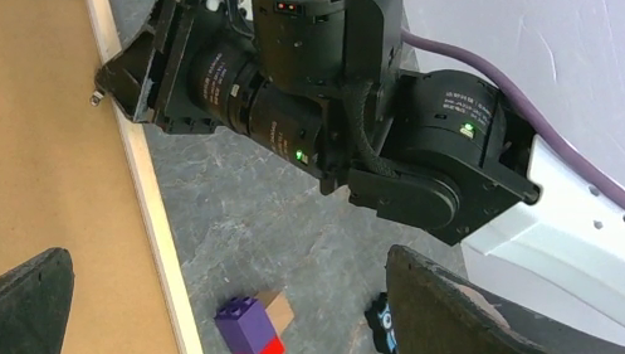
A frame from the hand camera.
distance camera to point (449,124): 278 millimetres.
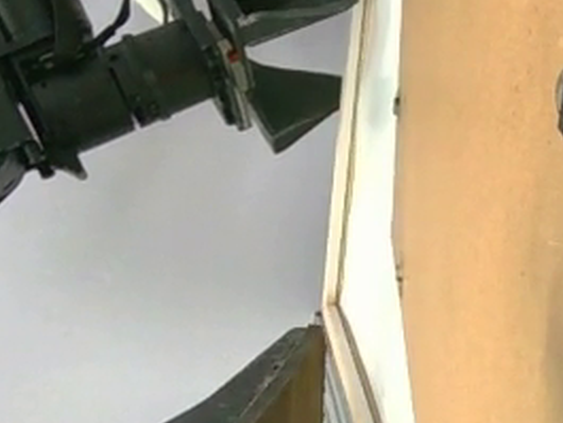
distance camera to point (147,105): 617 millimetres.
